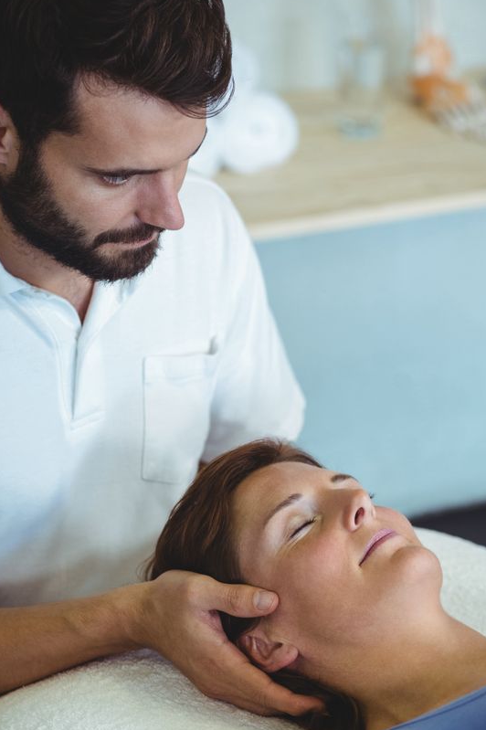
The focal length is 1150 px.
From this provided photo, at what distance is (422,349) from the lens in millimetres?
2723

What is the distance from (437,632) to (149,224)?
60 cm

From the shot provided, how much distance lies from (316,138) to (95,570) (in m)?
1.14

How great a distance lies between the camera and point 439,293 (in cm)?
266

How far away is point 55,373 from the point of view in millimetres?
1519

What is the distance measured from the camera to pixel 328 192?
2145mm

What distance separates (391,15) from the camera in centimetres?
256

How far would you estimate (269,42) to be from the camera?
98.7 inches

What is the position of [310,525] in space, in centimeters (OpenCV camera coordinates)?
(8, 19, 135)

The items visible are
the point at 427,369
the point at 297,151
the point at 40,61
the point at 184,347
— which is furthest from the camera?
the point at 427,369

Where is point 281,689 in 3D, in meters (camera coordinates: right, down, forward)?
(0.04, 0.37, 1.29)

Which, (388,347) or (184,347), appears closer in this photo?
(184,347)

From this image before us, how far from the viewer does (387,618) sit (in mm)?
1289

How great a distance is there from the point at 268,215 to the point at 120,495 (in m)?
0.67

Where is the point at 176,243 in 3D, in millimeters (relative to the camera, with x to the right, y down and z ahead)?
(-95, -175, 1668)

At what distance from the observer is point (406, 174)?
2193mm

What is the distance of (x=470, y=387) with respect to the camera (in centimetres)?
281

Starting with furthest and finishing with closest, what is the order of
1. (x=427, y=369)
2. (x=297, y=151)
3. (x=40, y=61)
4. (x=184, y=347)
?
1. (x=427, y=369)
2. (x=297, y=151)
3. (x=184, y=347)
4. (x=40, y=61)

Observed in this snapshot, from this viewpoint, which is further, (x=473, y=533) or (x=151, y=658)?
(x=473, y=533)

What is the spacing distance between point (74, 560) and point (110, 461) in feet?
0.48

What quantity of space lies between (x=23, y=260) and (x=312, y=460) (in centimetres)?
46

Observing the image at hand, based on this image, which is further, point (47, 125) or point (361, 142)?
point (361, 142)

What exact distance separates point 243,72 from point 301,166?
219 mm
